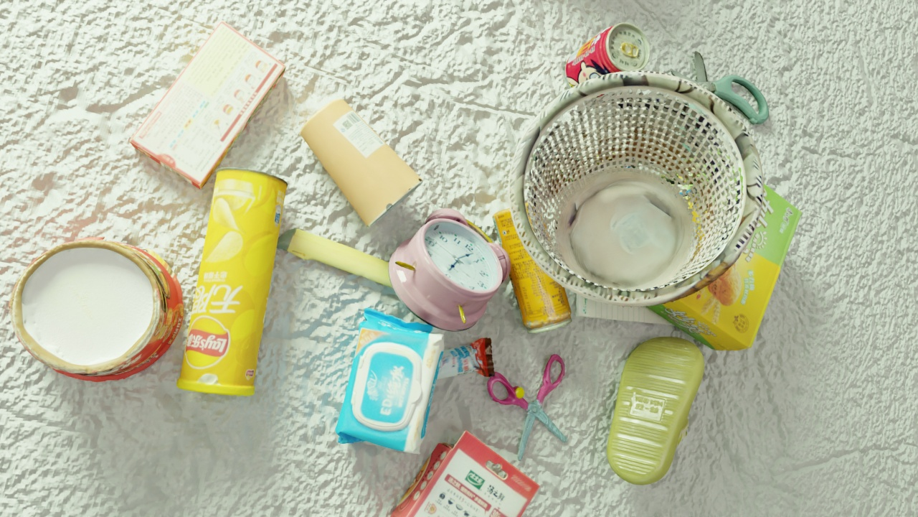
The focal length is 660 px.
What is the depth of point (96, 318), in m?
0.52
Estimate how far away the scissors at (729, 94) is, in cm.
91.0
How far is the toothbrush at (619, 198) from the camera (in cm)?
79.9
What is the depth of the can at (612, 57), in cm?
80.2
